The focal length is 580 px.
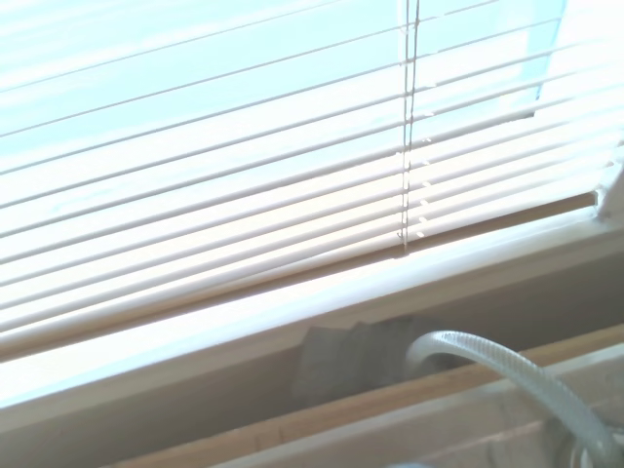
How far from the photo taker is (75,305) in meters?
0.422

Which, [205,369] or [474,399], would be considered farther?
[205,369]

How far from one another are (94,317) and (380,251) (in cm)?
22.0

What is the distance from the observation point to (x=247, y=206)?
406 mm

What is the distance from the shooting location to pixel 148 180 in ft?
1.232

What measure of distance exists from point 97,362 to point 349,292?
20.7cm

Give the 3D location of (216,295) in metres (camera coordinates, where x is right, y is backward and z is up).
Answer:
(-0.079, -0.448, -0.045)

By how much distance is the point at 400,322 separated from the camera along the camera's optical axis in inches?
19.51

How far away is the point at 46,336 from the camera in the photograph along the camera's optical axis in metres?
0.432

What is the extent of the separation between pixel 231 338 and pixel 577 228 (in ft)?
0.980

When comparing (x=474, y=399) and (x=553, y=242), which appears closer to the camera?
(x=474, y=399)

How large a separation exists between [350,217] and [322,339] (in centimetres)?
11.8

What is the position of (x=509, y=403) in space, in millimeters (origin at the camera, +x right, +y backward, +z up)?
(103, -321, -91)

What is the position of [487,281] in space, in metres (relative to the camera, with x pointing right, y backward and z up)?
(0.139, -0.489, -0.037)

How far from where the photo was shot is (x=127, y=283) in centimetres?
42.5

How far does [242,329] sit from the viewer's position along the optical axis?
476 mm

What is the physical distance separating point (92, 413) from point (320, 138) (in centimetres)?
29.9

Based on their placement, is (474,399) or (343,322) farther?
(343,322)

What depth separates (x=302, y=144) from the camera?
37.9cm

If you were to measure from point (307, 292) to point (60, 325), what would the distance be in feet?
0.614

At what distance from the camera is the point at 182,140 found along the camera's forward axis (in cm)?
36.0
